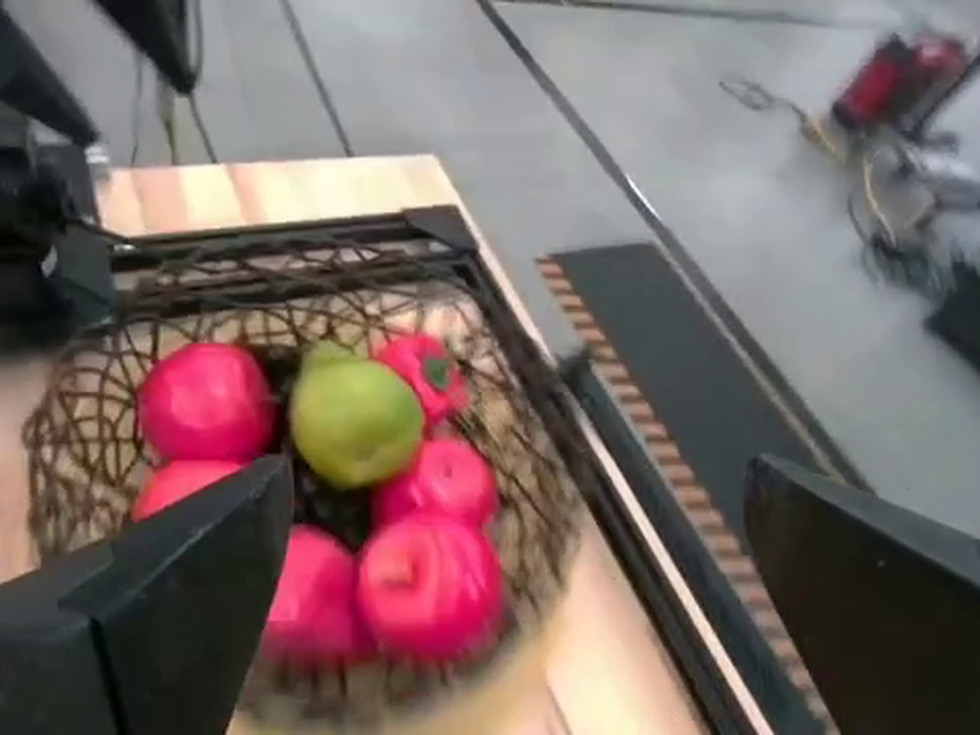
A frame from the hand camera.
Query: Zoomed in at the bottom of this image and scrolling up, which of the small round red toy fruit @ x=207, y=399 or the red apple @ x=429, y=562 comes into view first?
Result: The red apple.
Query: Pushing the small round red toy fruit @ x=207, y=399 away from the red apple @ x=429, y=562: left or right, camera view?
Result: Left.
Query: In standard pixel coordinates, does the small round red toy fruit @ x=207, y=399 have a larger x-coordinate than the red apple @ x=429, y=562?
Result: No.
